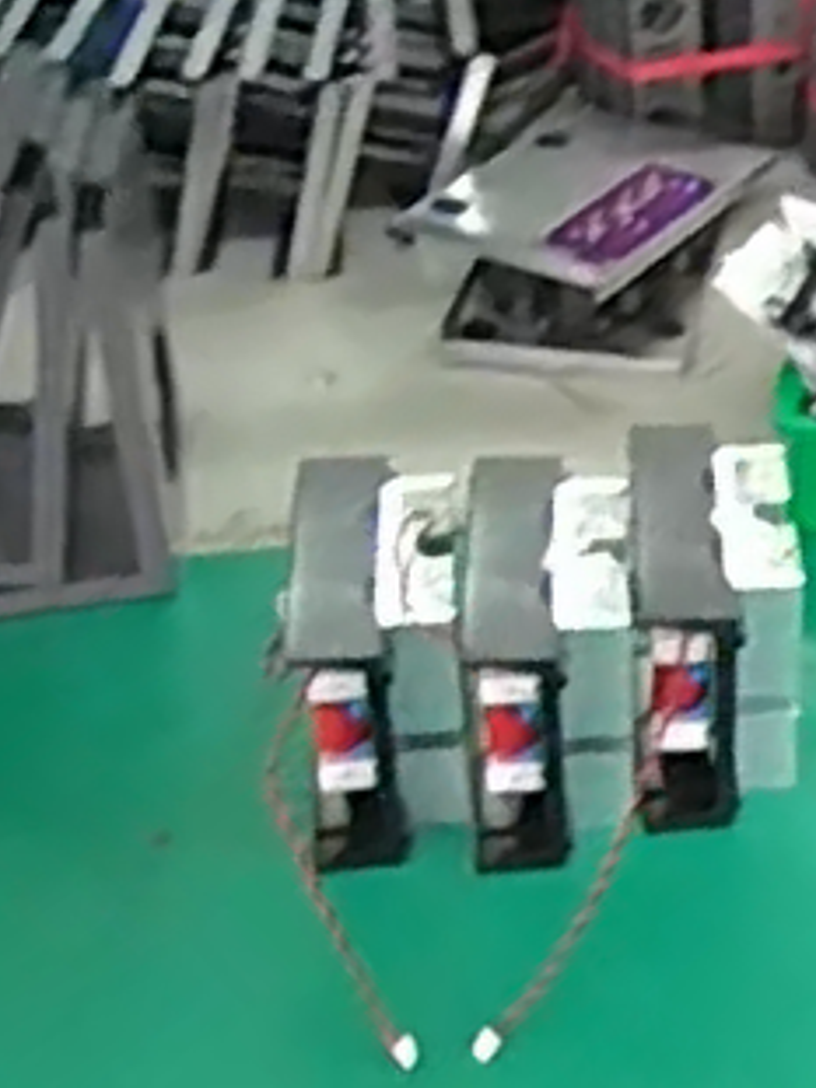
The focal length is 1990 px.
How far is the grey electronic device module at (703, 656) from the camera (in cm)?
88.7
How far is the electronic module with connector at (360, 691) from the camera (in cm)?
87.0
